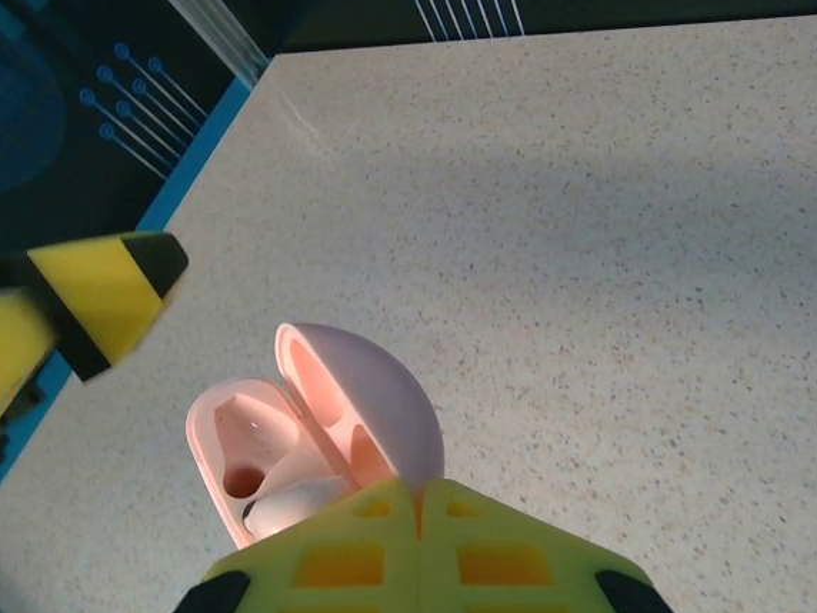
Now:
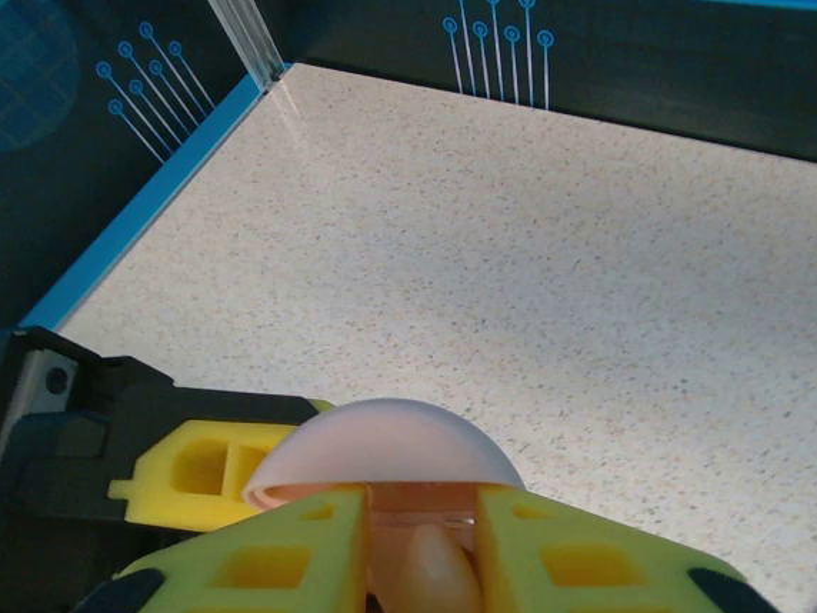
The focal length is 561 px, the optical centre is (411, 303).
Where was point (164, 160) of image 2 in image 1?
[167, 176]
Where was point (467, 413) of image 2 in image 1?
[461, 366]
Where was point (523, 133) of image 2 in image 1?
[500, 65]
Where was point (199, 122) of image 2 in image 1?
[194, 133]
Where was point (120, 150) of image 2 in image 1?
[120, 173]
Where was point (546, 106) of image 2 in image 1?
[521, 31]
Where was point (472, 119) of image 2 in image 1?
[446, 64]
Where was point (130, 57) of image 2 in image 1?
[111, 80]
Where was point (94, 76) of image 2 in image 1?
[80, 104]
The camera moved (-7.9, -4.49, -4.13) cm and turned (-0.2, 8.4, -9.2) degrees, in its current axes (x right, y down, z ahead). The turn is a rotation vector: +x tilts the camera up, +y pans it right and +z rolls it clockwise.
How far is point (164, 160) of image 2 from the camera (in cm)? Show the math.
In image 1: (167, 176)
Lens distortion: small
With the camera's turn undone = (167, 176) rotated by (0.2, -8.4, 9.2) degrees = (88, 117)
Disparity in x = 88 − 164 = -76 px
Pixels from centre = 88 − 411 = -323 px
Depth = (focal length × move right − pixels from centre × move ahead) / disparity = (561 × (-7.9) − (-323) × (-4.13)) / (-76) = (-4431.9 − 1333.99) / (-76) = -5765.89 / (-76) = 75.9 cm
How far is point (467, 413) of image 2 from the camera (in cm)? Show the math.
In image 1: (461, 366)
Lens distortion: small
With the camera's turn undone = (461, 366) rotated by (0.2, -8.4, 9.2) degrees = (368, 365)
Disparity in x = 368 − 467 = -99 px
Pixels from centre = 368 − 411 = -43 px
Depth = (focal length × move right − pixels from centre × move ahead) / disparity = (561 × (-7.9) − (-43) × (-4.13)) / (-99) = (-4431.9 − 177.59) / (-99) = -4609.49 / (-99) = 46.6 cm
